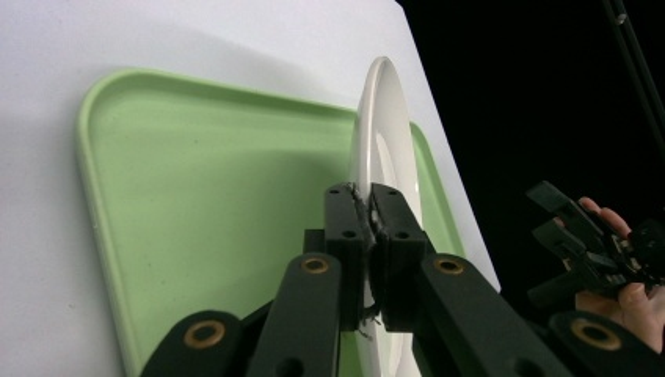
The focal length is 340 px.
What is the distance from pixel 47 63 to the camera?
12.7 centimetres

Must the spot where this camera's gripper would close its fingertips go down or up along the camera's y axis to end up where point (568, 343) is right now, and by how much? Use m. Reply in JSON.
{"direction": "down", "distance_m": 0.018}

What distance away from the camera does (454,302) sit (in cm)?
6.0

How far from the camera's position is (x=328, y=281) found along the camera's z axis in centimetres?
6.6

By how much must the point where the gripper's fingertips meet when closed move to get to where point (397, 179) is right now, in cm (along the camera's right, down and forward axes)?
(3.8, -1.2, 13.5)

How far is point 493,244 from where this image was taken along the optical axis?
3.468 feet

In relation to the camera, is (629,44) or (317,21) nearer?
(317,21)

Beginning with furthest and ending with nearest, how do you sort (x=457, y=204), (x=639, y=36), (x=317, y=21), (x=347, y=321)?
1. (x=639, y=36)
2. (x=457, y=204)
3. (x=317, y=21)
4. (x=347, y=321)

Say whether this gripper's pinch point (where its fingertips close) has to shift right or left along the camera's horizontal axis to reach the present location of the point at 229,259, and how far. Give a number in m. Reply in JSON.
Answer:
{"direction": "left", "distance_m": 0.060}

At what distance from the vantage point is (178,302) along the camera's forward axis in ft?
0.46

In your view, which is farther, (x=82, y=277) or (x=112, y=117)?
(x=112, y=117)

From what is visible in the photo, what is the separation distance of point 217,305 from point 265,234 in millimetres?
48

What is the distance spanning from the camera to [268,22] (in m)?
0.25

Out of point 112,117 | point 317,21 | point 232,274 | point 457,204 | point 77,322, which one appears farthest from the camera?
point 457,204

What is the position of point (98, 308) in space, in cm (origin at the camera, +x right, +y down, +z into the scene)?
(-8.2, 4.2, 11.8)

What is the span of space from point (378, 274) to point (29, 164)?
0.12 m

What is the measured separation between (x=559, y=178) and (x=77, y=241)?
1.10 meters

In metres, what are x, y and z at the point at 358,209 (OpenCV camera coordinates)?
(0.009, 0.007, 0.109)

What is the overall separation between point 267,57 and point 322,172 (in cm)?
9.0

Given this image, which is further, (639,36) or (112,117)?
(639,36)

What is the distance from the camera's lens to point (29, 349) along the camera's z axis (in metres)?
0.10

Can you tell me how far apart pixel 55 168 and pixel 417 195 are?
0.715 feet

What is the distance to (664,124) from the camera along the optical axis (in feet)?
2.68

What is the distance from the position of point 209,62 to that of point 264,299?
0.445ft

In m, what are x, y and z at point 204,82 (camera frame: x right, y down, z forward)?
(-0.062, -0.052, 0.167)

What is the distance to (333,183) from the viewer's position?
10.27 inches

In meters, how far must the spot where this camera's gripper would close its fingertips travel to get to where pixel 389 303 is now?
0.04
